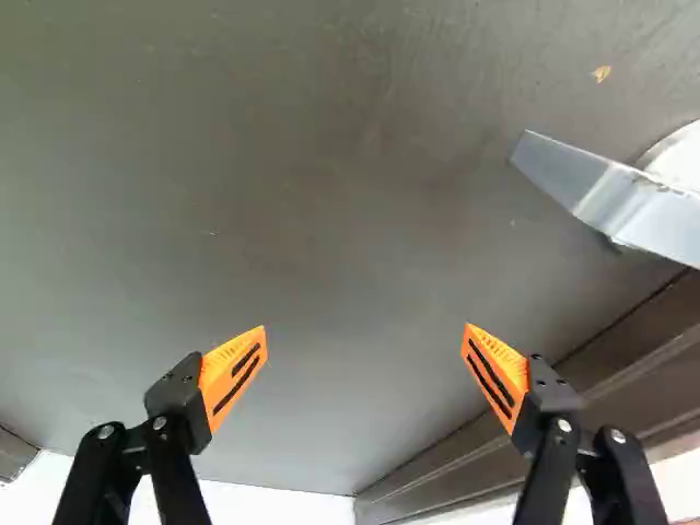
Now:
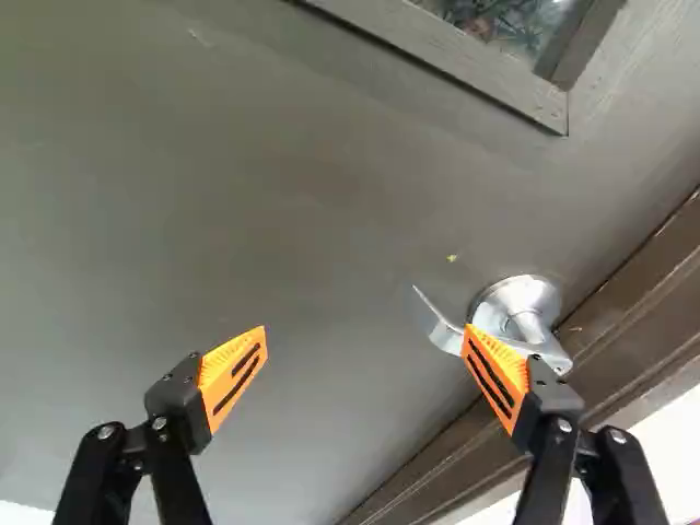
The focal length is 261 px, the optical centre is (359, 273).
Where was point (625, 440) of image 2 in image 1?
on the gripper
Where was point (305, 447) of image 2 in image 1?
[341, 408]
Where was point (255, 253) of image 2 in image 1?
[233, 95]
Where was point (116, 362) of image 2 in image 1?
[96, 304]
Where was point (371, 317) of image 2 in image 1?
[433, 219]
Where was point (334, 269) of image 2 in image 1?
[371, 121]
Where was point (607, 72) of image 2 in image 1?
out of view
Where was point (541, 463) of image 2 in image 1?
on the gripper
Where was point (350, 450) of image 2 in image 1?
[395, 411]
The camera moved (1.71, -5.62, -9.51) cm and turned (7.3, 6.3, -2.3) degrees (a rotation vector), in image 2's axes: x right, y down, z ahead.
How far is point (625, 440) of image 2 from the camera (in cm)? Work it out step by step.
Same point in image 1: it moves with the camera, so can't triangulate
Depth by eye: about 9.7 cm
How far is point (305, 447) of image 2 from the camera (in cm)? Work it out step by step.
Same point in image 1: (341, 408)
Lens distortion: small
Corrected for the turn = (341, 408) rotated by (-7.3, -6.3, 2.3) degrees = (302, 454)
Disparity in y = 454 - 447 = 7 px, too small to triangulate
Depth by eye: about 40.4 cm
